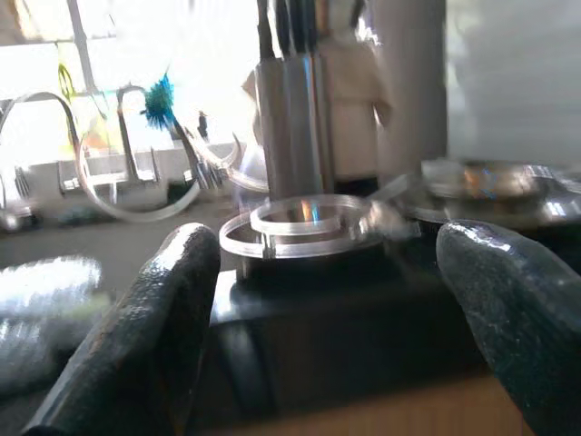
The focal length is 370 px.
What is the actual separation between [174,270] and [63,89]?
34.14 inches

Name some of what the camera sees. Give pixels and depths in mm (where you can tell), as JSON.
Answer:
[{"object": "round steel plate", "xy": [300, 222]}, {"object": "steel knife holder", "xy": [290, 132], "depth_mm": 560}]

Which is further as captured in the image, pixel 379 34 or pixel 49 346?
pixel 379 34

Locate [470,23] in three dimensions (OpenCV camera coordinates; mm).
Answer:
(305, -317, 608)

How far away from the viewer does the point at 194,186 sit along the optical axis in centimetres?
75.8

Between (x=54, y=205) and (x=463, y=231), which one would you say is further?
(x=54, y=205)

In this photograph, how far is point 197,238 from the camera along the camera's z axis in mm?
91

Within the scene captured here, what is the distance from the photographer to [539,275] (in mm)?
65

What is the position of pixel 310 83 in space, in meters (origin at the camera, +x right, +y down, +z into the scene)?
(0.030, -0.192, 0.543)

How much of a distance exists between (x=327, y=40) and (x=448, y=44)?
0.766ft

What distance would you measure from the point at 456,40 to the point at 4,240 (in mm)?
949

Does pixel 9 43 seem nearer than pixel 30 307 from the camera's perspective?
No

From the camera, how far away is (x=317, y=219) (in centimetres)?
40.4

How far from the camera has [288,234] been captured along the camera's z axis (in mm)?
329

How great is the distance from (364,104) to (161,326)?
2.199 ft

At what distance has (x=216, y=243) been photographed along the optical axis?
0.324 feet

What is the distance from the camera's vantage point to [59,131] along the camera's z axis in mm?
769

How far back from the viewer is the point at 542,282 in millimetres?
64
